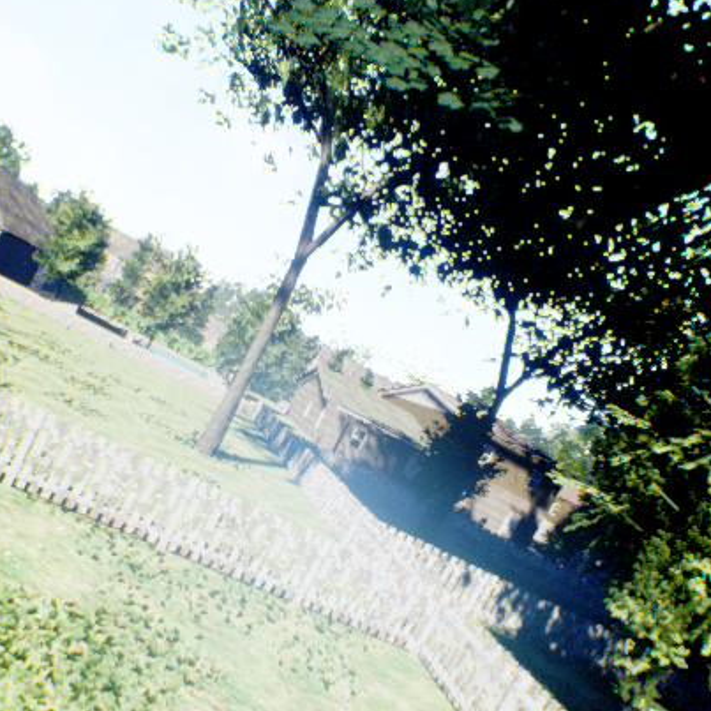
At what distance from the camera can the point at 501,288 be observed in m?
25.4

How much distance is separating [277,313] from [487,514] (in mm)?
33698

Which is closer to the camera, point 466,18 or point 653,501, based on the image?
point 653,501

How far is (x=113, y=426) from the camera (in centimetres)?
1487

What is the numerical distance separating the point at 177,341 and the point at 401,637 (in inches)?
2384

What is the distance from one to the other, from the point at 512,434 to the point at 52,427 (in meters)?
48.5

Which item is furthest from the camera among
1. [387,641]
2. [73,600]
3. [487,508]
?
[487,508]

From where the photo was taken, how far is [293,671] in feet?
22.7

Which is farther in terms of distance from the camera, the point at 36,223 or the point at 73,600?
the point at 36,223

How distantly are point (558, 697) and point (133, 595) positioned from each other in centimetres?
988

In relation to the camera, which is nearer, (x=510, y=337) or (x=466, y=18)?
(x=466, y=18)

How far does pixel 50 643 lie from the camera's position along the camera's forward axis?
4851mm

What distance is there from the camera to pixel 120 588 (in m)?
6.66

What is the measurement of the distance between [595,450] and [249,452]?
14676 mm

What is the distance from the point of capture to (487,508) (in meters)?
45.8

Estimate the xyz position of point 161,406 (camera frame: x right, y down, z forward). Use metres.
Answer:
(-7.93, 2.15, 22.09)

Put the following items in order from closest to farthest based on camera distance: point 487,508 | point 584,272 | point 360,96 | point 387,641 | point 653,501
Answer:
point 653,501
point 387,641
point 360,96
point 584,272
point 487,508

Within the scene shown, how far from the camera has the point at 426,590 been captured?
32.2ft

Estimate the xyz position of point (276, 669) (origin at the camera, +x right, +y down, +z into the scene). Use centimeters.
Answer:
(-102, 406, 674)

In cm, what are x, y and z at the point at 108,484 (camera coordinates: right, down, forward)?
(-384, 201, 819)

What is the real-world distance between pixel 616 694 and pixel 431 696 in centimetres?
910

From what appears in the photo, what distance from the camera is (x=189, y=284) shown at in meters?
37.2

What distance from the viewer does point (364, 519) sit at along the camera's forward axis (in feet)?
47.2
